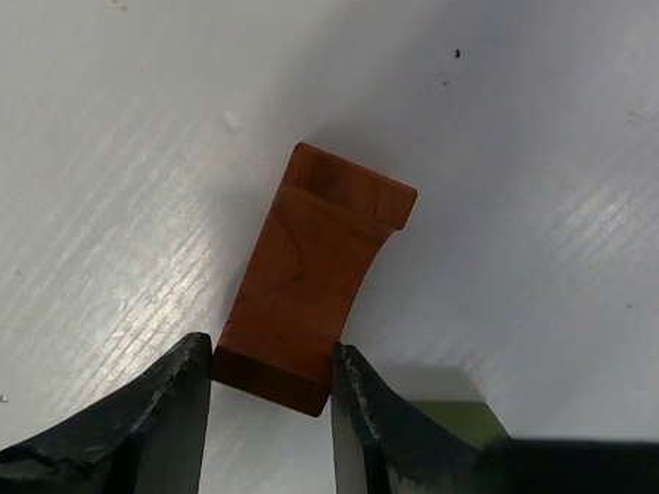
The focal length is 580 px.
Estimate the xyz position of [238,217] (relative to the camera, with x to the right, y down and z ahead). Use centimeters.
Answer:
(-2.6, -0.8, 16.3)

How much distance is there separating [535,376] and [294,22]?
0.121 metres

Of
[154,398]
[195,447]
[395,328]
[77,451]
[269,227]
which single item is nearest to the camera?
[77,451]

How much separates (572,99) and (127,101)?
120 millimetres

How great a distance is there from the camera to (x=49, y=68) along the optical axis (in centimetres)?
15.5

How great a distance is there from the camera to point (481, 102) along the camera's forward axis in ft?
0.529

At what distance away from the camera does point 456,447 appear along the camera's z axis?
0.081 meters

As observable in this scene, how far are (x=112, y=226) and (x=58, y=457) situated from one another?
0.102 m

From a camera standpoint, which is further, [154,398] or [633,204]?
[633,204]

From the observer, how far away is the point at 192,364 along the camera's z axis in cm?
12.1

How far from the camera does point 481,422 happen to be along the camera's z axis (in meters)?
0.159

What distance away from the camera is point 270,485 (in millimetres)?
174

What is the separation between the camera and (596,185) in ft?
0.543

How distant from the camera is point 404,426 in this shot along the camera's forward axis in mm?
88

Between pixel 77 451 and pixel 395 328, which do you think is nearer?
pixel 77 451

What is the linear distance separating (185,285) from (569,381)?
0.117m

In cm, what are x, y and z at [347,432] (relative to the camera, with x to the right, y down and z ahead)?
(0.3, 3.3, 10.2)

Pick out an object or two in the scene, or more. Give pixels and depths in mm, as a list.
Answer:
- orange arch block (316, 263): 147 mm
